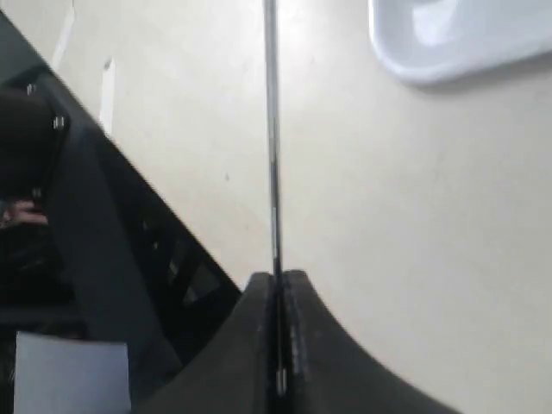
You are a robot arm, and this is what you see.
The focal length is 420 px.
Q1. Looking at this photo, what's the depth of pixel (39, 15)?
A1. Close to 512 mm.

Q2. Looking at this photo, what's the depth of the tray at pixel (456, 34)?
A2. Close to 199 mm.

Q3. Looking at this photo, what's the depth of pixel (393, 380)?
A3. Close to 67 mm.

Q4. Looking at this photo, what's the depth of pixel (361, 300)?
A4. Close to 221 mm.

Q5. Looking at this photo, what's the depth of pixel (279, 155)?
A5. Close to 262 mm.

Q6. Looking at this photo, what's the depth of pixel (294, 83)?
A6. Close to 259 mm.

